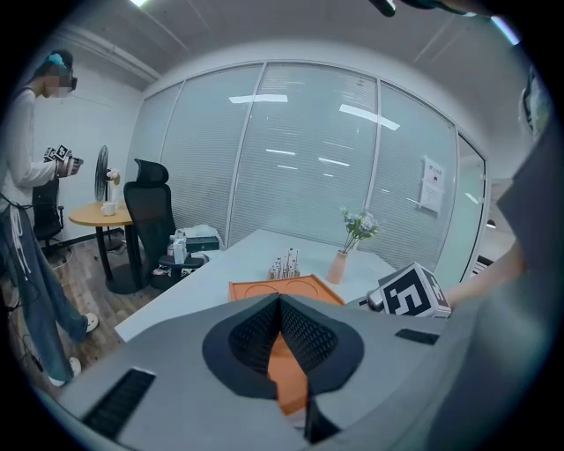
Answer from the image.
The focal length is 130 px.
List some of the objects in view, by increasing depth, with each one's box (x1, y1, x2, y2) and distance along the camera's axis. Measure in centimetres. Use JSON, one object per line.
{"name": "pink flower vase", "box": [326, 250, 347, 285], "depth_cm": 49.6}
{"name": "tissue box", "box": [173, 239, 185, 264], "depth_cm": 54.3}

